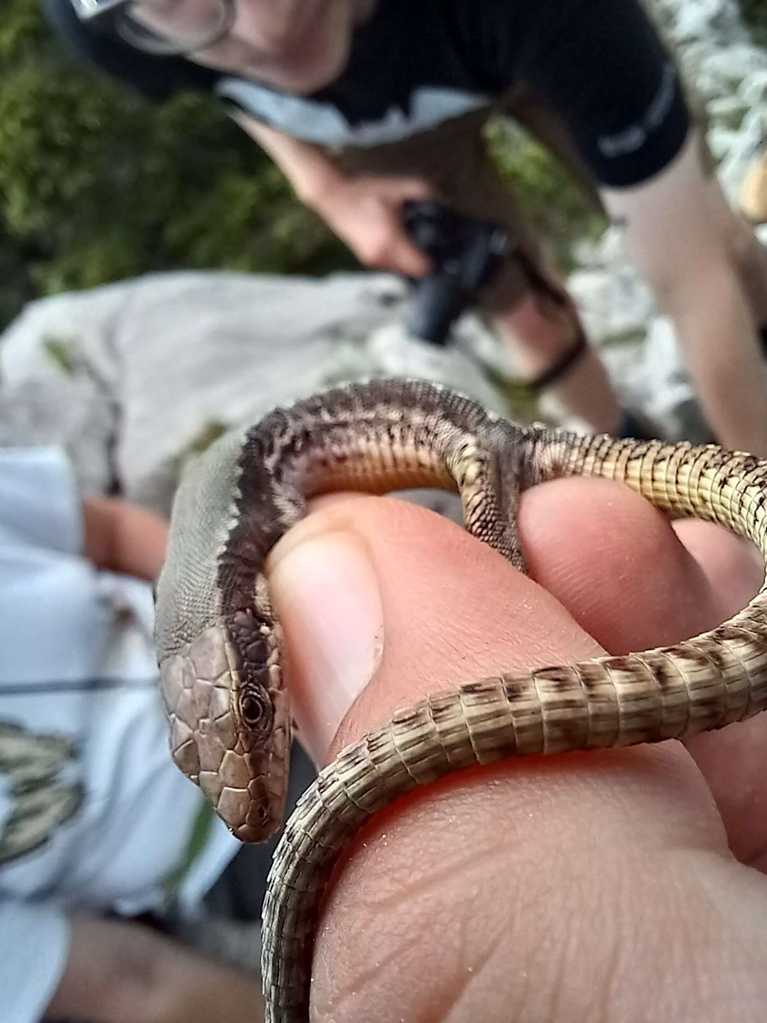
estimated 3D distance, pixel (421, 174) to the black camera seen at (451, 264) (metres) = 0.10
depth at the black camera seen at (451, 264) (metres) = 1.35
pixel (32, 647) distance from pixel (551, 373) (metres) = 0.64
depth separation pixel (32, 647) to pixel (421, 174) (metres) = 0.18
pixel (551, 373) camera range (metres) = 1.44
